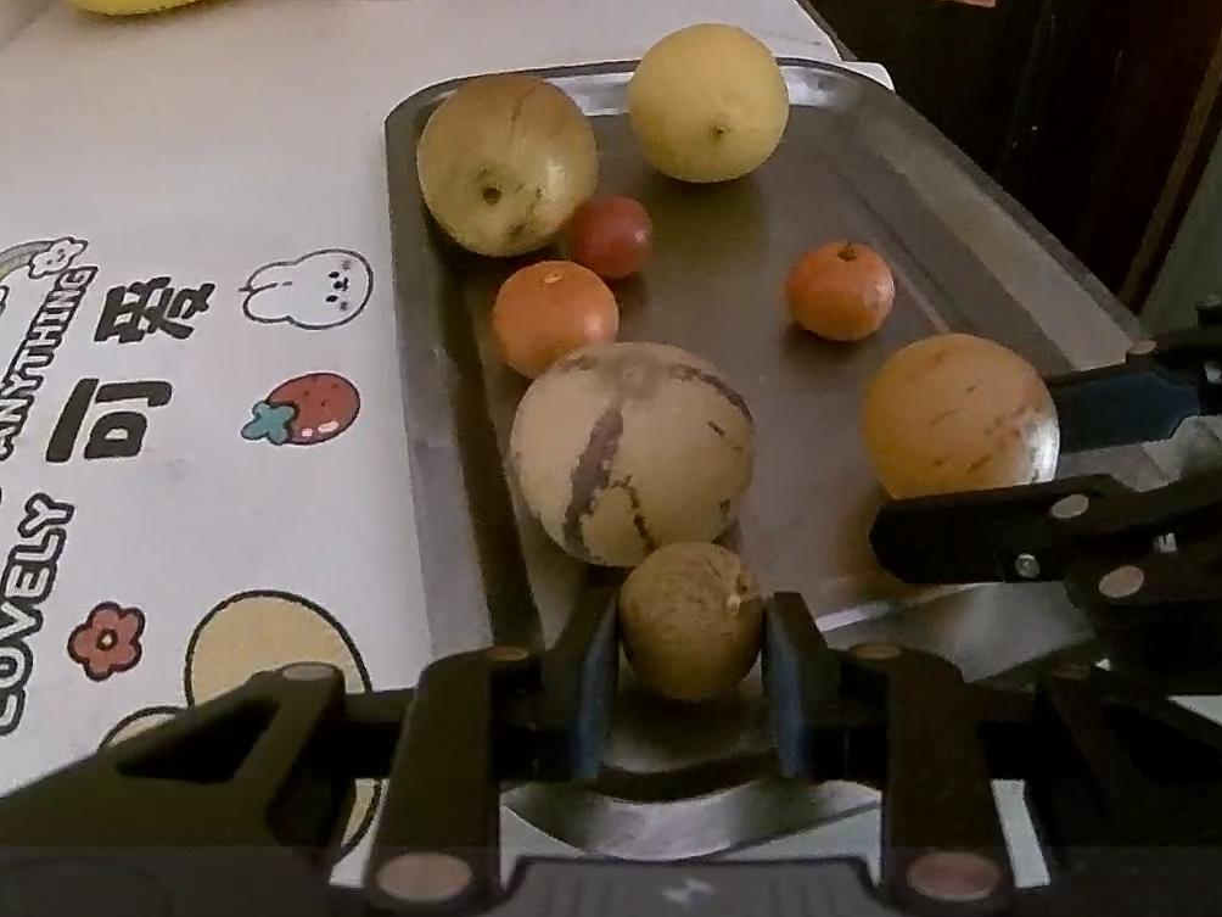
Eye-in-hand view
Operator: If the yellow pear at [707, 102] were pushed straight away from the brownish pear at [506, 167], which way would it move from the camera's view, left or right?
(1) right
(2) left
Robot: 1
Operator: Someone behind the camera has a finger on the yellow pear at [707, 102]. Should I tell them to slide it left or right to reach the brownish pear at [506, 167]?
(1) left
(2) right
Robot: 1
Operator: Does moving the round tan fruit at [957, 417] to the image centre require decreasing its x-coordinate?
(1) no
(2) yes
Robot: 2
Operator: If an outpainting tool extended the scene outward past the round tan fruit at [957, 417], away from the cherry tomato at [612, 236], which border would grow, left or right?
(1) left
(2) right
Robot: 2
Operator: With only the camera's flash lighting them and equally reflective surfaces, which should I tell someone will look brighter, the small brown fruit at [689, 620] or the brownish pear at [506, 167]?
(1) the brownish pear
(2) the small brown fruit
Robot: 2
